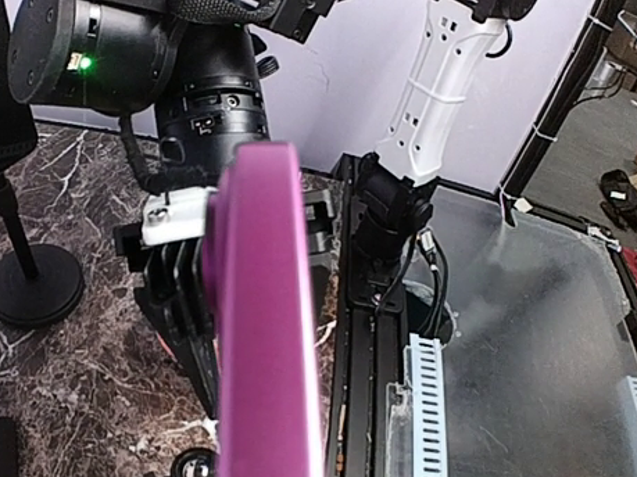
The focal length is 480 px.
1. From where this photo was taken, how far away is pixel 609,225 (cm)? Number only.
254.7
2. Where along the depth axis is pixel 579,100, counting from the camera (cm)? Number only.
64.4
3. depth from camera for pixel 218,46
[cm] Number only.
21.2
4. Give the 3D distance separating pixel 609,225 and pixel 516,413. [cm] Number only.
258.4
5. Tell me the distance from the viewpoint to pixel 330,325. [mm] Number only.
525
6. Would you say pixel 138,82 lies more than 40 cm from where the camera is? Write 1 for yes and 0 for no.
0
